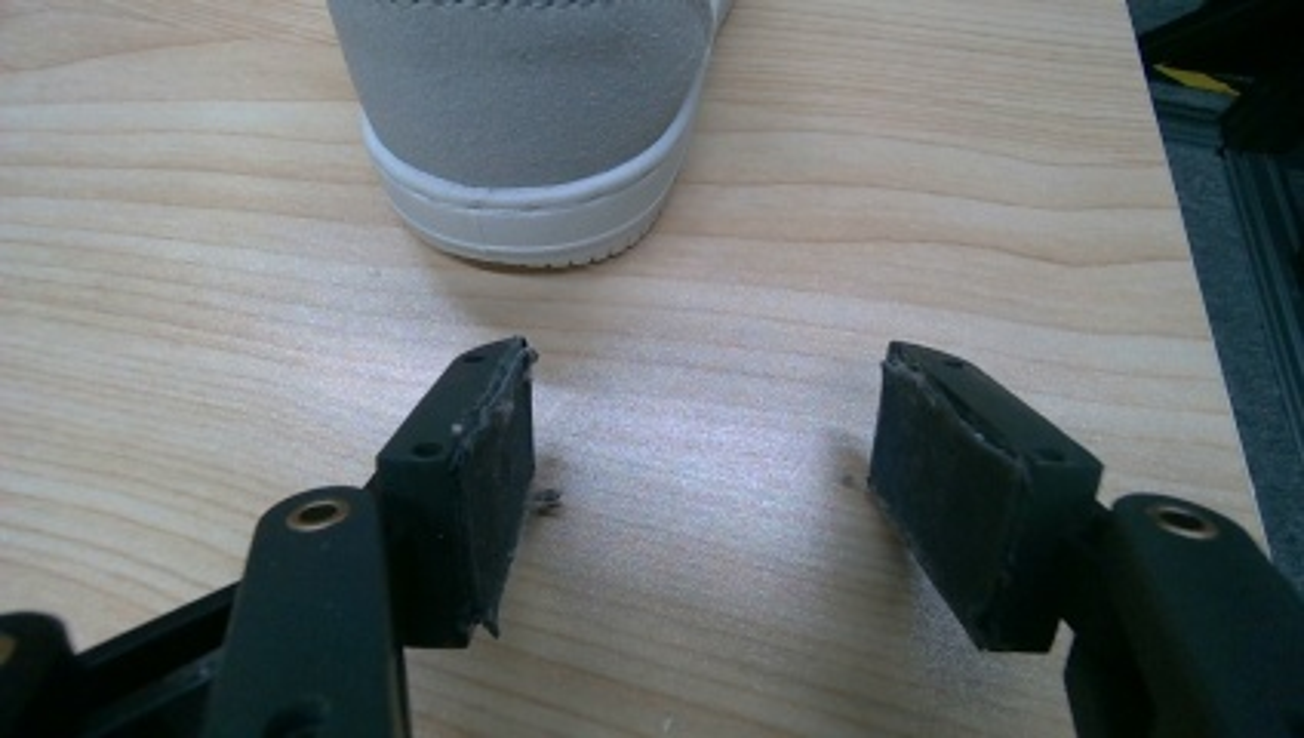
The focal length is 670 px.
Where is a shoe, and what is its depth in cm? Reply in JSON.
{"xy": [527, 96], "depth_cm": 9.5}
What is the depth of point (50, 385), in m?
0.114
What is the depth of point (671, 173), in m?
0.123
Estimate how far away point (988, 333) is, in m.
0.120
